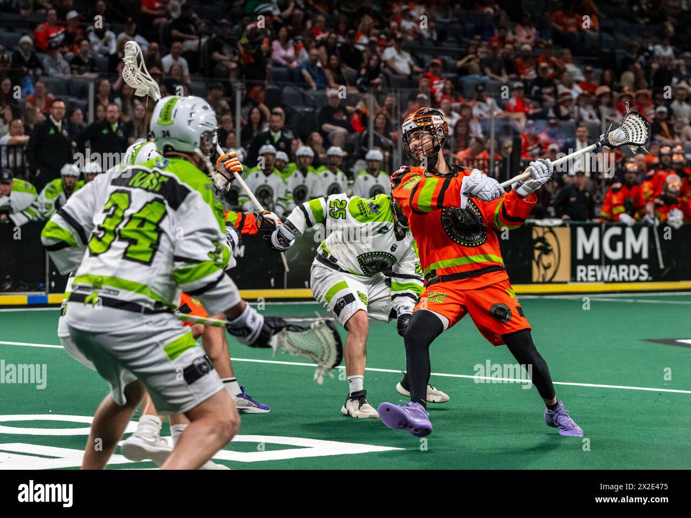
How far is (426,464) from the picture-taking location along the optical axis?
655cm

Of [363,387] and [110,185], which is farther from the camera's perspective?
[363,387]

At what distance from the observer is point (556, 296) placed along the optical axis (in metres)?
18.6

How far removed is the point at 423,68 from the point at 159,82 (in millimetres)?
7080

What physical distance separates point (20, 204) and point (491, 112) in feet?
24.1

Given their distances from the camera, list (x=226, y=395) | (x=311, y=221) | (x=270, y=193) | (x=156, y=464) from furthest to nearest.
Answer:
(x=270, y=193) → (x=311, y=221) → (x=156, y=464) → (x=226, y=395)

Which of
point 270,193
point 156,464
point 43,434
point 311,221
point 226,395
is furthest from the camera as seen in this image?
point 270,193

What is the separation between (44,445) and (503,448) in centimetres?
271

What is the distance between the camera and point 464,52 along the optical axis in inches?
900

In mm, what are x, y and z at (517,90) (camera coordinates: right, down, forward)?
(2927, -2867, 20100)

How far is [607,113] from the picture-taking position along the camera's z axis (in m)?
21.0

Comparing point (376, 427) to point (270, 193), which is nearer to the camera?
point (376, 427)

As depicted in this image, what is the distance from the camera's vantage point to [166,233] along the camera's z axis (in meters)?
4.87

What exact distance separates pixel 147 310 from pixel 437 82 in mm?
14952

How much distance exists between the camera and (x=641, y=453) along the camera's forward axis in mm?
6925

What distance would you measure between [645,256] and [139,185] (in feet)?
51.1

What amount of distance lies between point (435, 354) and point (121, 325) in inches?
282

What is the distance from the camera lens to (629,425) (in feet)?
26.0

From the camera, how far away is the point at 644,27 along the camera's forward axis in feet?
88.8

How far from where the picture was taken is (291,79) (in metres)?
18.9

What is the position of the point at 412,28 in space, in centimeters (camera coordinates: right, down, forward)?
(129, -442, 2263)

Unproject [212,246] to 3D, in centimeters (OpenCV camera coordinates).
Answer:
(-55, -5, 489)

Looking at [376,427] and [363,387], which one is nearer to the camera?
[376,427]
